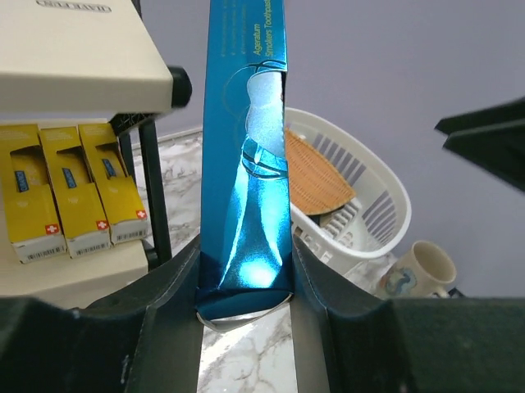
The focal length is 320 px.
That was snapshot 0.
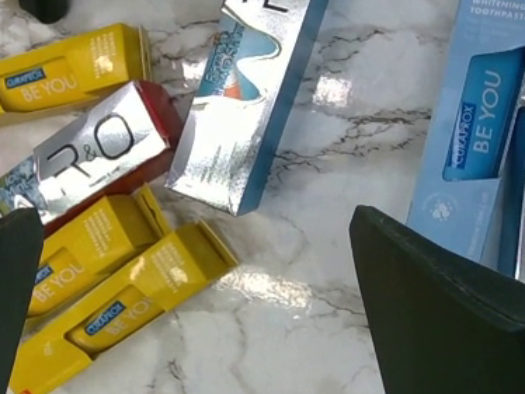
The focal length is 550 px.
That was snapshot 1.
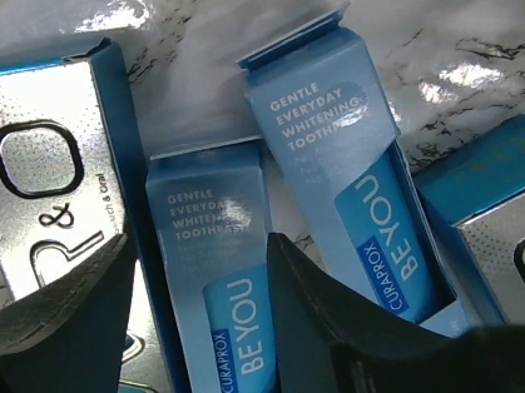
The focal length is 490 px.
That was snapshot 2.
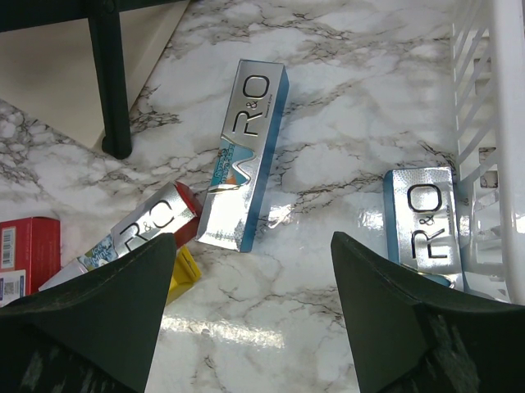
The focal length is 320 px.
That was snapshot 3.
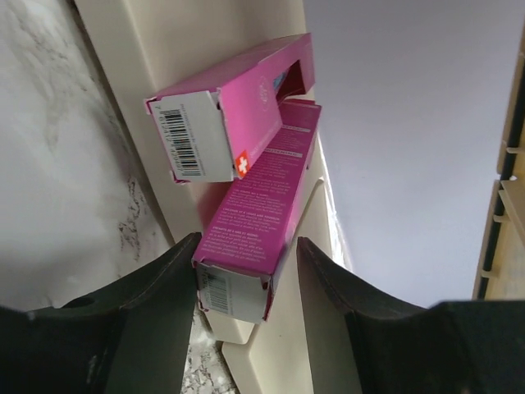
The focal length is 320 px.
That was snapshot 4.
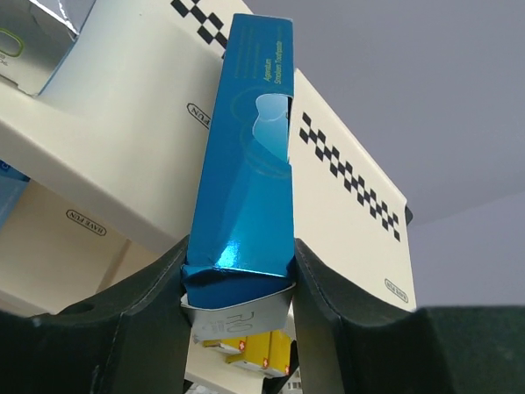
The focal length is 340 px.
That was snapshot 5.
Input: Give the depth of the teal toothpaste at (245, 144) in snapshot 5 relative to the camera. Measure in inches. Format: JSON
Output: {"result_in": 6.1}
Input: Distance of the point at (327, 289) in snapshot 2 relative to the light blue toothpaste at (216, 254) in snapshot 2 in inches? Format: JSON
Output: {"result_in": 2.8}
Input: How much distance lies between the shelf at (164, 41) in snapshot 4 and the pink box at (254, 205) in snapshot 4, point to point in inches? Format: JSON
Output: {"result_in": 3.1}
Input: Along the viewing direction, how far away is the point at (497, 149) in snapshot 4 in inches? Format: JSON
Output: {"result_in": 17.8}
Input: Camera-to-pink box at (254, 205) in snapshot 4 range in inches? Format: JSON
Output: {"result_in": 5.6}
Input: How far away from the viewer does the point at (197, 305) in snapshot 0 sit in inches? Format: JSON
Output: {"result_in": 4.3}
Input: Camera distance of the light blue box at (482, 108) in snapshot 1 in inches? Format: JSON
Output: {"result_in": 10.7}
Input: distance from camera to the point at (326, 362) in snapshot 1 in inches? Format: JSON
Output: {"result_in": 13.1}
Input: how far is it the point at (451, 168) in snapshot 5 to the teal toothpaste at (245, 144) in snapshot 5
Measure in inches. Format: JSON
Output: {"result_in": 27.9}
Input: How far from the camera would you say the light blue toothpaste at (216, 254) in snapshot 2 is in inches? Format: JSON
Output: {"result_in": 6.5}
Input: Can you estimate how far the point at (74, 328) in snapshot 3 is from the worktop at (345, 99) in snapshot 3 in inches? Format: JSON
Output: {"result_in": 12.5}
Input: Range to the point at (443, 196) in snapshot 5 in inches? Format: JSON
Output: {"result_in": 33.0}
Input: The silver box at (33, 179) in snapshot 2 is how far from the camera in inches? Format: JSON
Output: {"result_in": 5.5}
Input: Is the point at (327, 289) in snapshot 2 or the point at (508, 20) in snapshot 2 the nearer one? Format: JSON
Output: {"result": "point at (327, 289) in snapshot 2"}
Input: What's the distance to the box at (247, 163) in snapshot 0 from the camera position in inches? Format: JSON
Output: {"result_in": 5.2}
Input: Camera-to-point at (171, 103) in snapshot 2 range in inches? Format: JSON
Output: {"result_in": 6.8}
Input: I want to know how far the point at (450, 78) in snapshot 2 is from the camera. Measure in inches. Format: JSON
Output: {"result_in": 6.9}
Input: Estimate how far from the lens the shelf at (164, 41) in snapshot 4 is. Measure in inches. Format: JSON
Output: {"result_in": 5.2}
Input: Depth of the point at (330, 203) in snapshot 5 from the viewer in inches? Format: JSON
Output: {"result_in": 11.8}
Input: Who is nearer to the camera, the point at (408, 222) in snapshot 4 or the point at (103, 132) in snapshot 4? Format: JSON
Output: {"result": "point at (103, 132) in snapshot 4"}
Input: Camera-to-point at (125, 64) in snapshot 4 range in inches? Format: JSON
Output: {"result_in": 4.9}
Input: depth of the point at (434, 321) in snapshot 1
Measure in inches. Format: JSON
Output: {"result_in": 3.9}
